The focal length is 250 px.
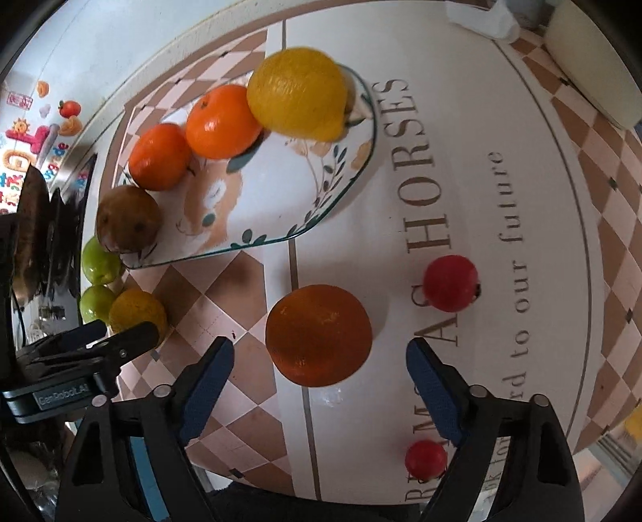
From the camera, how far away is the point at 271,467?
0.535 ft

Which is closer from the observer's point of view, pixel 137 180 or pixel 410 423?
pixel 410 423

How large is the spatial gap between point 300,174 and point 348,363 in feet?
0.394

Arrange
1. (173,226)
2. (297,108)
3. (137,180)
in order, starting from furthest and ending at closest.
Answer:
(173,226) → (137,180) → (297,108)

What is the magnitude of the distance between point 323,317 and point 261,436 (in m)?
0.137

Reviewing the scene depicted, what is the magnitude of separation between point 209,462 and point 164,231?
0.782 ft

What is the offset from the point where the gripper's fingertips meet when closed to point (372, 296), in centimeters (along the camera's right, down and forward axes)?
(3.1, -2.2, 1.9)

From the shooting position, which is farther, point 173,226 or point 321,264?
point 173,226

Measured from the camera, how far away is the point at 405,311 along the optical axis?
5.58 inches

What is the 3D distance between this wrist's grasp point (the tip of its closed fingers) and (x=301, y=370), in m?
0.026

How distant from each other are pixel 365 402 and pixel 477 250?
120mm

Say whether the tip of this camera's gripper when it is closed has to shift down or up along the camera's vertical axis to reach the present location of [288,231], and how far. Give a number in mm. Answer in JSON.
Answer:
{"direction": "up", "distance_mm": 59}

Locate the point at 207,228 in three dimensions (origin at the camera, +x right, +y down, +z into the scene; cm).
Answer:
(-8.5, -3.4, 17.3)

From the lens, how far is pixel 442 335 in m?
0.134

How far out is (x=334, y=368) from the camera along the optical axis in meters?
0.106

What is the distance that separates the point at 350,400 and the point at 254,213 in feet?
0.463

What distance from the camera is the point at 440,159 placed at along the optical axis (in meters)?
0.138

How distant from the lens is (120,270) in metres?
0.221

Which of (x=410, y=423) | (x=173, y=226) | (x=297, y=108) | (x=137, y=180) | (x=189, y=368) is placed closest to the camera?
(x=189, y=368)

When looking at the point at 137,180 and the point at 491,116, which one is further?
the point at 137,180

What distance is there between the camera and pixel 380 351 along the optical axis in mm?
145

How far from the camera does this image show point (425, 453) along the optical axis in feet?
0.374

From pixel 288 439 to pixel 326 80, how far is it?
0.242m

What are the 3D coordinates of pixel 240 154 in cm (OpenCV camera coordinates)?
(-6.2, -9.3, 17.2)

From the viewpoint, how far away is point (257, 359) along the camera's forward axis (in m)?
0.169

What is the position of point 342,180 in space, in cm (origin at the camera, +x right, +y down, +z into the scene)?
(1.3, -5.2, 13.2)

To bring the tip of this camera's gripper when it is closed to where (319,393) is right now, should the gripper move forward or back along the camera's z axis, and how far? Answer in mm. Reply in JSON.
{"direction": "forward", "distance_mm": 25}
